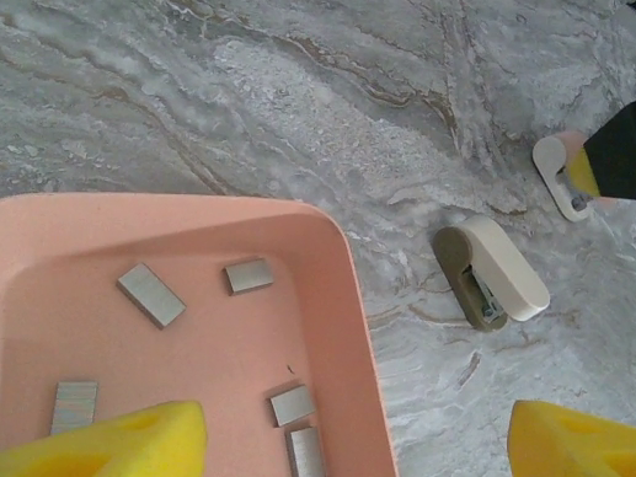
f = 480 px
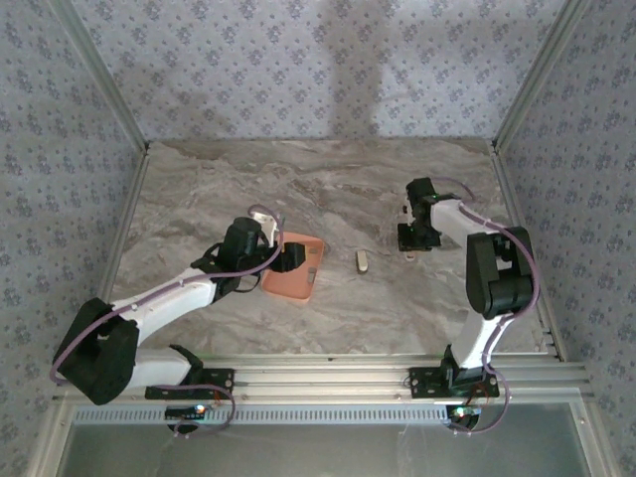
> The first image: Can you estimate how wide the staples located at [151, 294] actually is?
1.3 cm
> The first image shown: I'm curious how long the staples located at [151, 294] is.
2.6 cm
